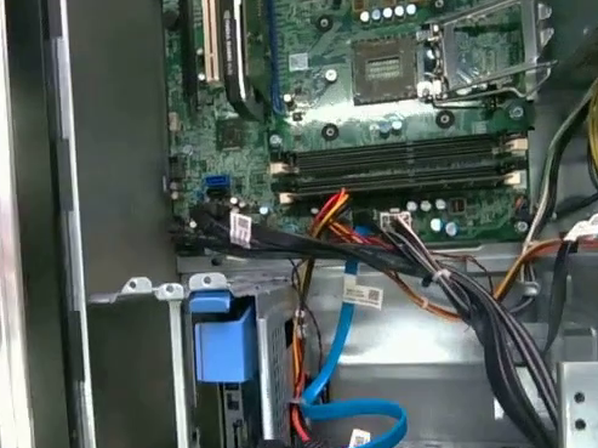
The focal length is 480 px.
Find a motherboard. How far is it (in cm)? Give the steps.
Location: (382, 90)
Edges: (169, 112), (533, 112)
Size in the image = 533 - 169 = 364 px
True size ≈ 24.7 cm
Distance from the camera = focal length * true size / size in the image = 480 * 24.7 / 364 = 32.6 cm
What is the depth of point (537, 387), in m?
0.221
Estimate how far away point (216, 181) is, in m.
0.345
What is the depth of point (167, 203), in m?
0.354
